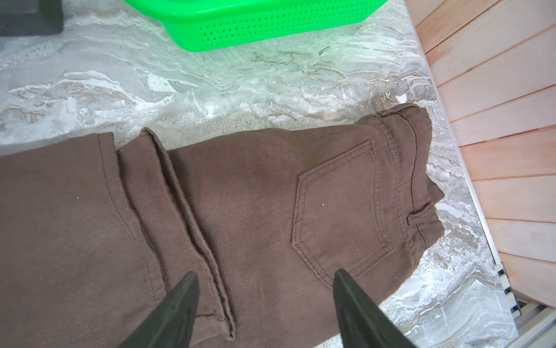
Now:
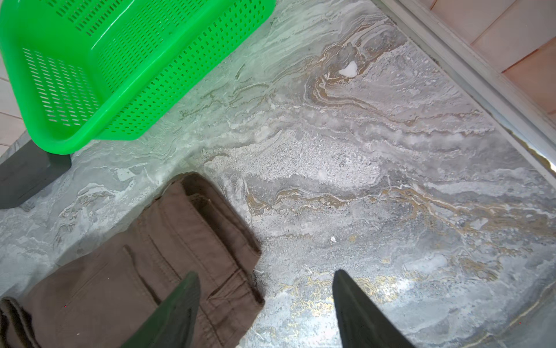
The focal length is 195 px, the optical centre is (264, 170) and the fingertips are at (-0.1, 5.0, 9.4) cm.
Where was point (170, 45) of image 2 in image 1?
out of view
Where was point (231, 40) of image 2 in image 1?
[329, 21]
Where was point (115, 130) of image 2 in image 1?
[202, 30]
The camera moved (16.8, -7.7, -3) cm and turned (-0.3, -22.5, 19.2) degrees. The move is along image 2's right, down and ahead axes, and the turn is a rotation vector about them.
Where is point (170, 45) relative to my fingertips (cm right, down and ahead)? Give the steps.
Same point in image 1: out of view, so can't triangulate
Depth ≈ 18.8 cm
Right of the camera ≈ -9.1 cm
Down from the camera ≈ -11.3 cm
From the fingertips = (right, down, depth) − fingertips = (-9.1, -11.3, 18.8) − (-0.1, 5.0, 9.4) = (-9.0, -16.3, 9.4) cm
Between the fingers? no
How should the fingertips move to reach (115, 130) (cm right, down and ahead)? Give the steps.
Same point in image 1: (202, 30)
Lens distortion: small
Without the rotation = (202, 30) rotated by (0.3, 22.5, -19.2) degrees = (240, 54)
Parallax in x = 240 − 115 = 125 px
Pixels from centre = 240 − 264 = -24 px
Depth = (focal length × move right − pixels from centre × move ahead) / parallax = (195 × 16.8 − (-24) × (-3)) / 125 = (3276 − 72) / 125 = 3204 / 125 = 25.6 cm
Right of the camera ≈ -19.4 cm
Down from the camera ≈ -4.9 cm
From the fingertips = (right, down, depth) − fingertips = (-19.4, -4.9, 25.6) − (-0.1, 5.0, 9.4) = (-19.3, -9.9, 16.2) cm
Between the fingers? no
